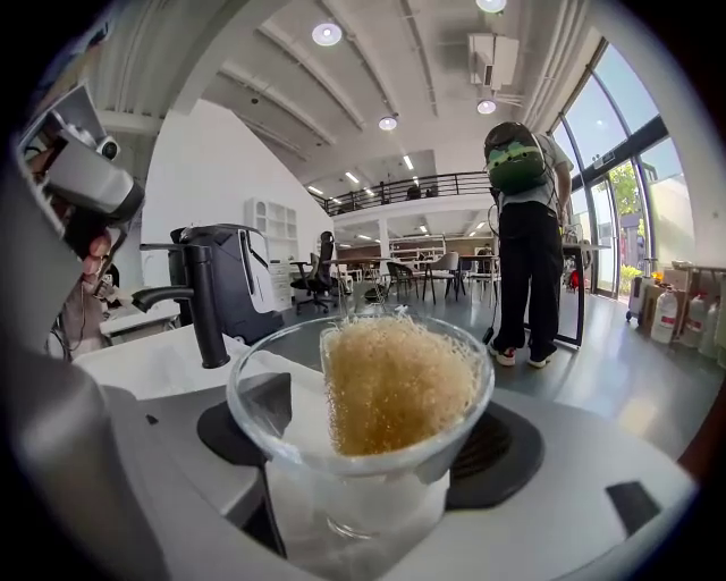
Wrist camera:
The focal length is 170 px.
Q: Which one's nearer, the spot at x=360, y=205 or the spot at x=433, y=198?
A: The spot at x=433, y=198
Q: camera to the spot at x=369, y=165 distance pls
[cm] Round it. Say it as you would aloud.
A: Six hundred twenty-nine centimetres
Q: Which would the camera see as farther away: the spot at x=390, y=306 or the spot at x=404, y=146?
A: The spot at x=404, y=146
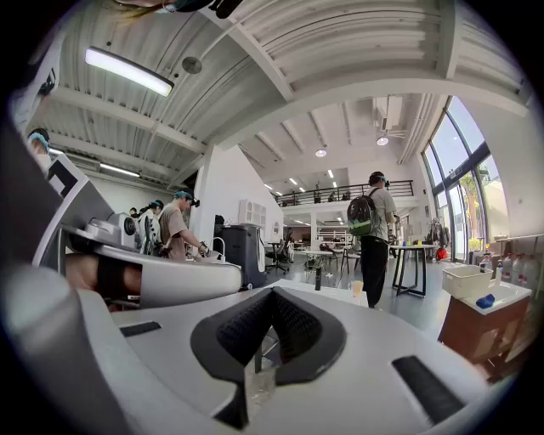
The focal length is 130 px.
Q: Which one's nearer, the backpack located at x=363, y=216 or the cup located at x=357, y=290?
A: The cup
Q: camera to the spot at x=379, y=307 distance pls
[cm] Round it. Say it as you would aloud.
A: One hundred fifteen centimetres
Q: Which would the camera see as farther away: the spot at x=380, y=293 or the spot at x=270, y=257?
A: The spot at x=270, y=257
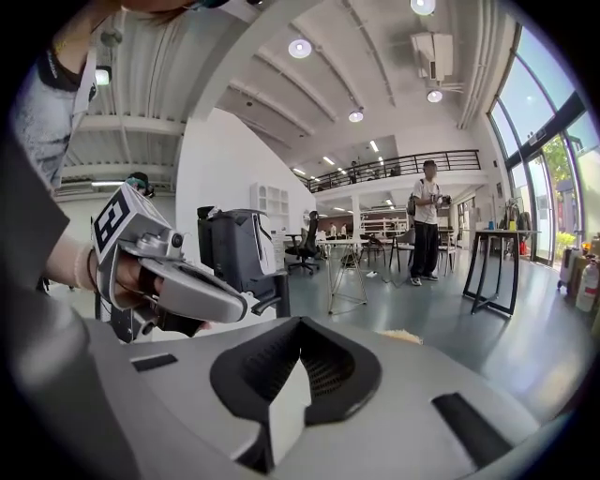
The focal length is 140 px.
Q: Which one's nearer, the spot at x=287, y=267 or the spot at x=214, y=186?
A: The spot at x=214, y=186
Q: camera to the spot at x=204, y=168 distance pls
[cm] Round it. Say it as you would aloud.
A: Two hundred seven centimetres
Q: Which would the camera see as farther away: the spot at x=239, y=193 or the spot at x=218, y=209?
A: The spot at x=239, y=193
